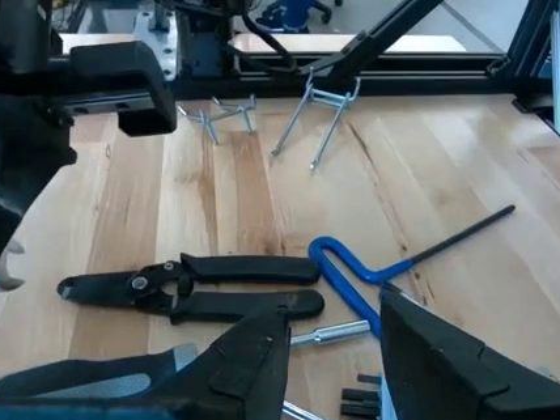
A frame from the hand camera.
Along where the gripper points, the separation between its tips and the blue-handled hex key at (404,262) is eighteen centimetres.
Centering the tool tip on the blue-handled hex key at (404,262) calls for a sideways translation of six centimetres right.
